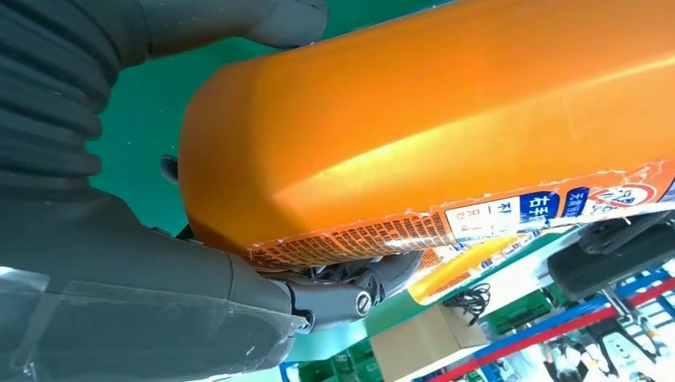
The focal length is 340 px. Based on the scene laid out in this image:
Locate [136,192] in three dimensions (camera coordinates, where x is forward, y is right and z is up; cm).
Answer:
(24.3, -14.2, 0.1)

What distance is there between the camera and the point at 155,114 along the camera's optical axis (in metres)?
0.201

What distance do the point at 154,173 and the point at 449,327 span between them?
68.9 centimetres

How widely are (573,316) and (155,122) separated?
7.581 ft

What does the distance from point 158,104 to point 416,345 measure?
73.7 cm

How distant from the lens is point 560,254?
81.1cm

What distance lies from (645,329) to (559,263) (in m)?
2.891

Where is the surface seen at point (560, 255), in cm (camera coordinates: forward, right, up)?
(81.0, 53.7, -14.6)

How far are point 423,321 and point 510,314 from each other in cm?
157.6

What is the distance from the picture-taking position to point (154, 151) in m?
0.221

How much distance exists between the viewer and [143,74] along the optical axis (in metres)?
0.179

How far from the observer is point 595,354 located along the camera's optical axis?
111.47 inches

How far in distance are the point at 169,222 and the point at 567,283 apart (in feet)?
2.871

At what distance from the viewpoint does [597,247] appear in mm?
673

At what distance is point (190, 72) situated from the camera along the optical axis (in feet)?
0.610

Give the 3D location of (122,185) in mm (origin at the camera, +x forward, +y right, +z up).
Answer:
(234, -146, 6)

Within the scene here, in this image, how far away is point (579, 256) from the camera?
777 mm

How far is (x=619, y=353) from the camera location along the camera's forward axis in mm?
2757
